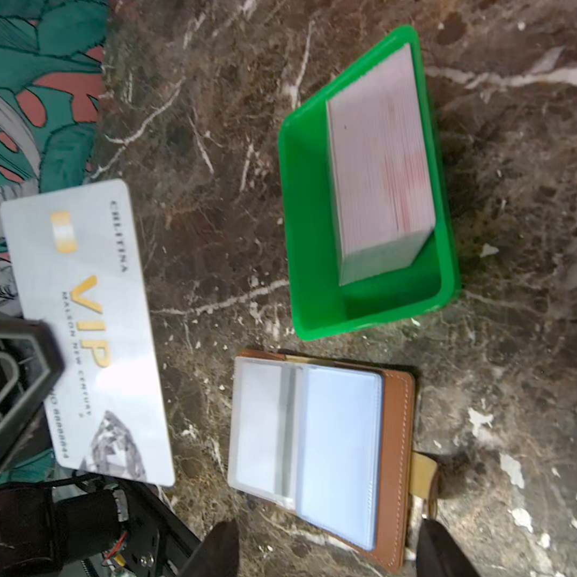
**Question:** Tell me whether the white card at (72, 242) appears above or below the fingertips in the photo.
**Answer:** Above

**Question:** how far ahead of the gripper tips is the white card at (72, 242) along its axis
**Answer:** Roughly 1.8 inches

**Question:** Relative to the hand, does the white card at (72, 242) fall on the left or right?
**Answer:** Left

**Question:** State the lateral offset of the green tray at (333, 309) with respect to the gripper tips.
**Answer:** Right 0.3 inches

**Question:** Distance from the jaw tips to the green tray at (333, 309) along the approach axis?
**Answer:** Roughly 5.9 inches

